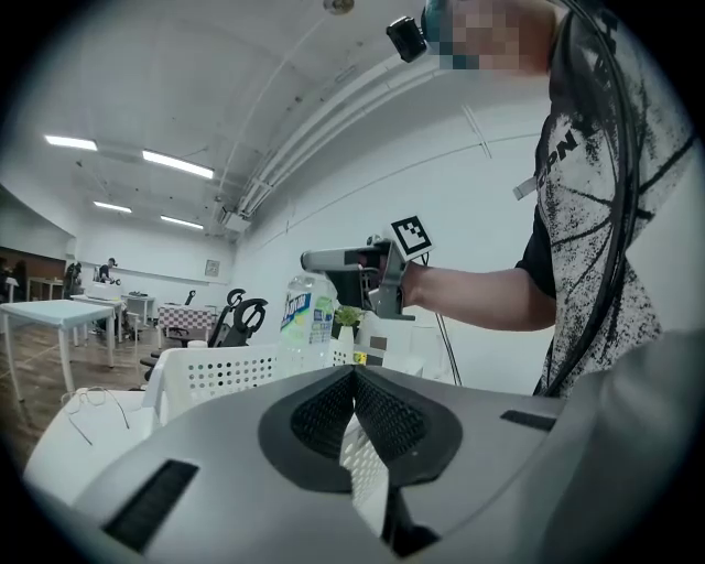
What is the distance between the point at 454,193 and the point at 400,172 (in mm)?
520

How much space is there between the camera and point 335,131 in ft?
4.43

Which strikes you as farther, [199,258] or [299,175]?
[199,258]

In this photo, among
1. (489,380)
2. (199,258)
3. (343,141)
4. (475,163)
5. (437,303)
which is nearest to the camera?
(437,303)

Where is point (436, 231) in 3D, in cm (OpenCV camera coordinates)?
(54.0, -32.8, 98.4)

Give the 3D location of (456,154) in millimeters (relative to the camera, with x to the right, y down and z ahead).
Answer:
(743, -921, 906)

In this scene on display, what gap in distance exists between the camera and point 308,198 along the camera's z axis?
213.4 cm

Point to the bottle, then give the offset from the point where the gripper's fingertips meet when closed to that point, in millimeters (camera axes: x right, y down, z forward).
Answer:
(307, 313), offset (-55, -21, 59)

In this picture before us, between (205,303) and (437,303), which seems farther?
(205,303)

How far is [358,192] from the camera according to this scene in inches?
59.13

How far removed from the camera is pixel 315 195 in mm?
2030

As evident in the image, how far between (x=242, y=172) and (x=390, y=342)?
4.03m

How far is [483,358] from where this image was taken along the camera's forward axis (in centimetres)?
71.5

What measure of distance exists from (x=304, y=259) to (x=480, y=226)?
40.87 inches

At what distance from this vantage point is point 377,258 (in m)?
0.24

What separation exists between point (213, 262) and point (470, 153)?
23.056 feet

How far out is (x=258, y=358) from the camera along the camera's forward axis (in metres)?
0.28

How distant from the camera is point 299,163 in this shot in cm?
177.1
